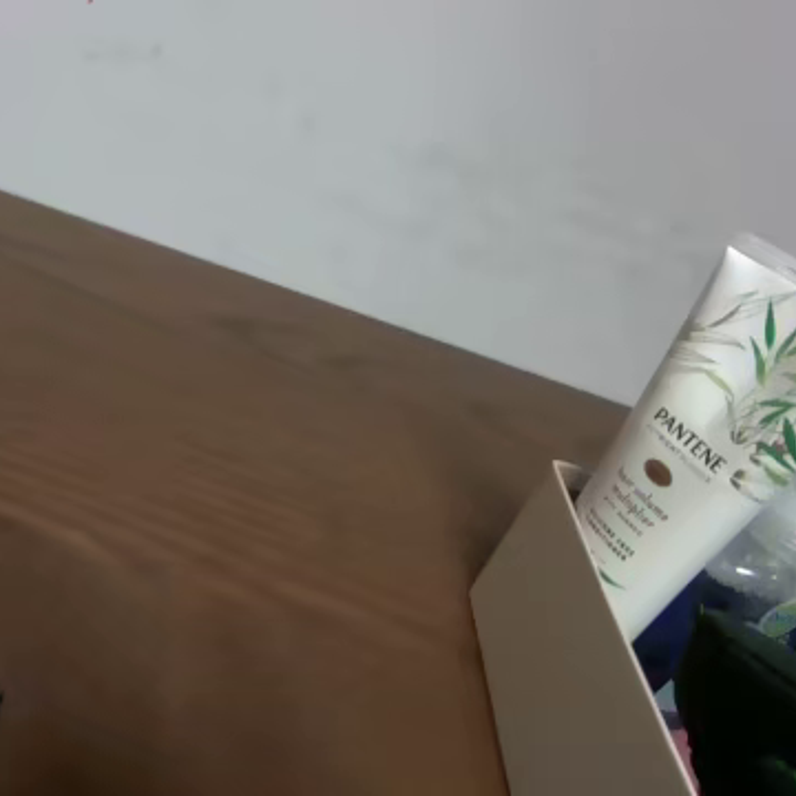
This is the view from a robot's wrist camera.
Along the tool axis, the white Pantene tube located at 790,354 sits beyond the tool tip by 6.0 inches.
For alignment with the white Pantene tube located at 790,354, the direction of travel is right.
